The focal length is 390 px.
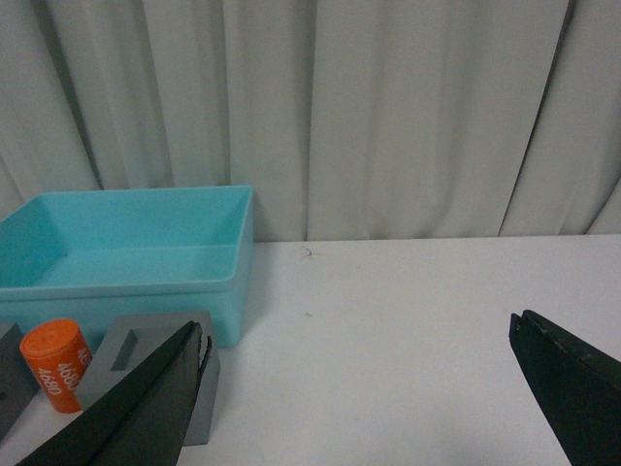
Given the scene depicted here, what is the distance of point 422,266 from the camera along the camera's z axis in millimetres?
573

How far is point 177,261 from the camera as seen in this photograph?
578mm

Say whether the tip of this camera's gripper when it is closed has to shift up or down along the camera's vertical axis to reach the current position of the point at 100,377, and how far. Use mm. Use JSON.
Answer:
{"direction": "down", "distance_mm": 88}

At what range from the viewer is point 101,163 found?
559 mm

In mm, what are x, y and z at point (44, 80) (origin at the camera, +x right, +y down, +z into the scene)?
(-334, -197, 478)

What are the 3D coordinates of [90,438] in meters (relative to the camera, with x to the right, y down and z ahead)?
(-0.036, 0.033, 0.063)

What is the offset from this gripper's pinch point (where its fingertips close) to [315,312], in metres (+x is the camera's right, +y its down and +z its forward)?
(-0.002, 0.071, 0.388)

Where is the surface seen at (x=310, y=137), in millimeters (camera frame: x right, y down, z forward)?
(0, -139, 534)

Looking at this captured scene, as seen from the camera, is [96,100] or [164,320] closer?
[164,320]

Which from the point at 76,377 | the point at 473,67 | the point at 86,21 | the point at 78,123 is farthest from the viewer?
the point at 78,123

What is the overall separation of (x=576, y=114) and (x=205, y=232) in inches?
21.83

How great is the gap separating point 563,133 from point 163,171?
571 millimetres

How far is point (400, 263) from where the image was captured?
579mm

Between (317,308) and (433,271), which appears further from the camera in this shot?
(433,271)

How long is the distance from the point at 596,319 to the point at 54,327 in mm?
606

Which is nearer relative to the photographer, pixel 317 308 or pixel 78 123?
pixel 317 308

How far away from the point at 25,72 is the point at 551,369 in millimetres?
602

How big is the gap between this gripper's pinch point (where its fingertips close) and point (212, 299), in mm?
313

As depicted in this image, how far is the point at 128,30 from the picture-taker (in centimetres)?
45.9

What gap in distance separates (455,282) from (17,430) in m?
0.520

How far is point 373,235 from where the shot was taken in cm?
63.8

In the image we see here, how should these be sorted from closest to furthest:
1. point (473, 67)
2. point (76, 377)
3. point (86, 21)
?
point (76, 377), point (86, 21), point (473, 67)

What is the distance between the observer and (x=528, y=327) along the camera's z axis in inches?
3.72

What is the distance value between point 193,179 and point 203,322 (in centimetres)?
27.3

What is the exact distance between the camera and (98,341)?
1.365 feet

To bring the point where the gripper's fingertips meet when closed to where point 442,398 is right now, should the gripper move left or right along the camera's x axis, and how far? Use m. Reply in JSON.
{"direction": "right", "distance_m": 0.123}

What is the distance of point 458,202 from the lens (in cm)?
60.2
